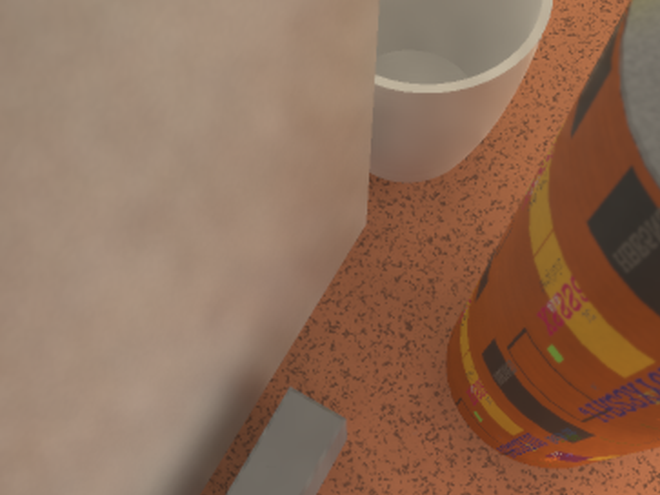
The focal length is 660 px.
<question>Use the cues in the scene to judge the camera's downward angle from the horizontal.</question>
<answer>67 degrees</answer>
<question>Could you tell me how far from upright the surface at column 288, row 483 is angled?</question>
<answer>90 degrees</answer>
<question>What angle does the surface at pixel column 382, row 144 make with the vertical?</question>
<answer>7 degrees</answer>
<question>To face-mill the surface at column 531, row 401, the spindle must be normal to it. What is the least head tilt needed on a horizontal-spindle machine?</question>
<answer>0 degrees</answer>
